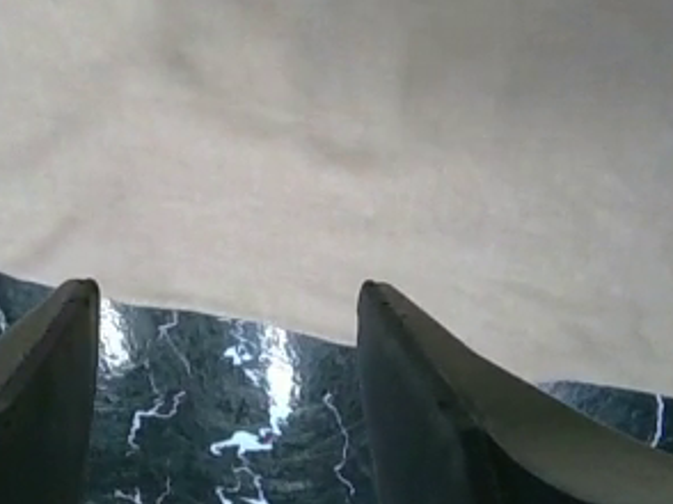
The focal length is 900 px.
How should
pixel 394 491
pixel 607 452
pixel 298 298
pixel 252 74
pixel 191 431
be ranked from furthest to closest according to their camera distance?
1. pixel 191 431
2. pixel 298 298
3. pixel 252 74
4. pixel 394 491
5. pixel 607 452

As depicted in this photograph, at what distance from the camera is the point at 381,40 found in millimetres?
166

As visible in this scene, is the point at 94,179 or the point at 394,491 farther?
the point at 94,179

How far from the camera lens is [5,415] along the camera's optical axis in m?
0.089

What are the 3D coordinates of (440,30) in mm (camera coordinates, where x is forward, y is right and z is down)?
(162, 18, -40)

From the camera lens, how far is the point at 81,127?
199 mm

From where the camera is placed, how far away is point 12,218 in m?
0.227

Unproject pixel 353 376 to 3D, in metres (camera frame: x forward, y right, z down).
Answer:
(0.239, 0.004, 0.032)

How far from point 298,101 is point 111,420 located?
15.0 cm

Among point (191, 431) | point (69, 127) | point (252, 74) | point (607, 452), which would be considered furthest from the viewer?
point (191, 431)

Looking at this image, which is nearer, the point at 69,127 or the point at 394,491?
the point at 394,491

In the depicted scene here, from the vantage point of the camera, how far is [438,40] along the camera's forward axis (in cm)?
16.4

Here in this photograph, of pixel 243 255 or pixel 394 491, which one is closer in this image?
pixel 394 491

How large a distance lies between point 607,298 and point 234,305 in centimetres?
8.9

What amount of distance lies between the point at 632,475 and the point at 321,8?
4.39 inches

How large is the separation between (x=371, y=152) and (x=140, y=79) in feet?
0.167

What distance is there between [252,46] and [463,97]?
0.136 ft

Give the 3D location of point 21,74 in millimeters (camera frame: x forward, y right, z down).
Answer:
(192, -70, -40)

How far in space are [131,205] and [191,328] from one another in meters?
0.044

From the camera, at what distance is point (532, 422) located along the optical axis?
91 millimetres

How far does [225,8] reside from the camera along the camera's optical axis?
168 millimetres

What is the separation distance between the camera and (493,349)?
0.217m

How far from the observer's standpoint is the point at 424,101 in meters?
0.173
